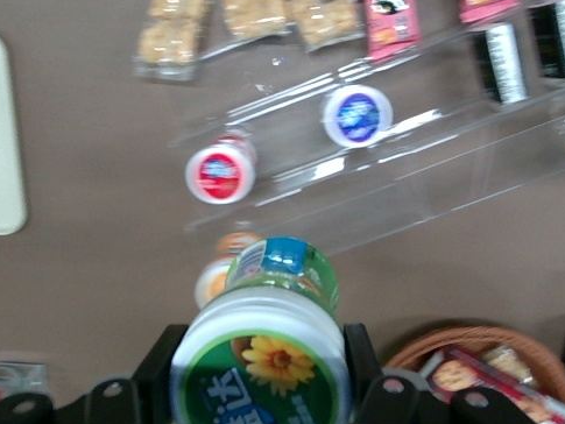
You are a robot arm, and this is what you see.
How far is the small white green-lidded gum bottle at pixel column 259, row 374 to the spot at pixel column 411, row 181 in cm? Use a full sentence.
The direct distance between the small white green-lidded gum bottle at pixel column 259, row 374 and the spot at pixel column 411, row 181 works out to 49.5 centimetres.
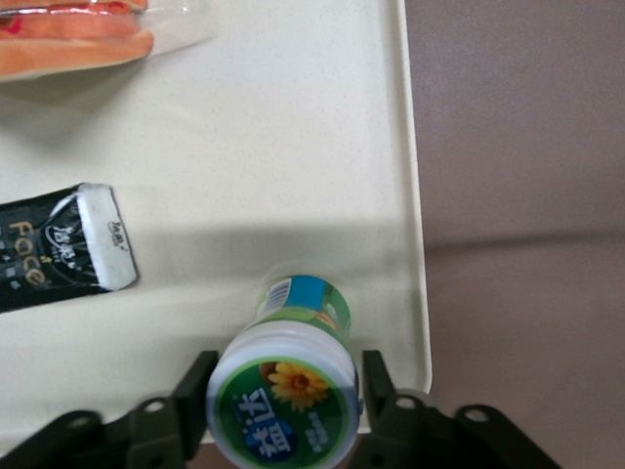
How far is the spot at pixel column 602, row 35 to the green gum at pixel column 282, row 410 in cm? Use a full sentence.
The direct distance between the spot at pixel column 602, row 35 and the green gum at pixel column 282, row 410 works out to 21.6 centimetres.
